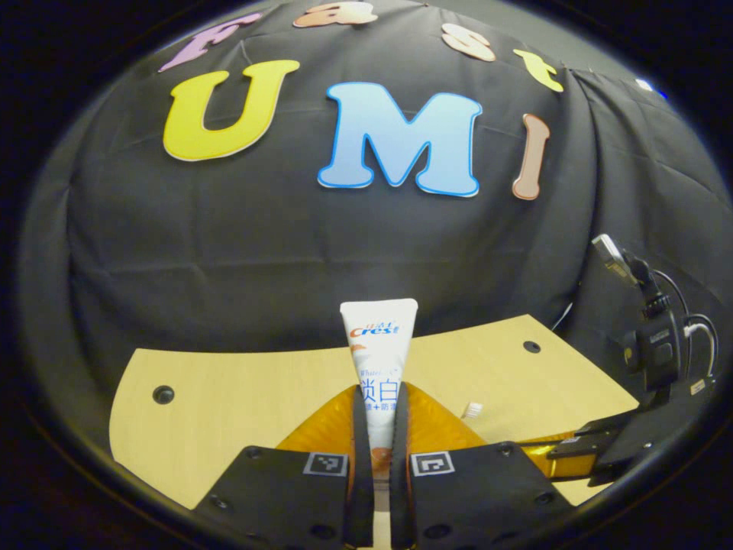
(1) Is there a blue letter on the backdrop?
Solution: Yes, the M
(2) How far back from the lens is point (x=511, y=351)? Answer in centimetres. Format: JSON
Solution: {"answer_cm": 55.5}
(3) Calculate the distance from the toothpaste @ (x=378, y=351) to point (x=572, y=253). Answer in centimetres. Format: JSON
Solution: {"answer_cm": 104.3}
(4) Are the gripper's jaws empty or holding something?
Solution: Holding something
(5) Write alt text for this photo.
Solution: A robot gripper holds a white Crest tube in front of a wooden table and a black backdrop with colourful letters.
(6) Which is the more distant of the toothpaste @ (x=378, y=351) and point (x=486, y=274)? Format: JSON
Solution: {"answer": "point (x=486, y=274)"}
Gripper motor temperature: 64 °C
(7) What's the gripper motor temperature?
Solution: The gripper motor is at 64 °C.
(8) Point (x=532, y=371) closer than point (x=572, y=253)? Format: JSON
Solution: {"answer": true}
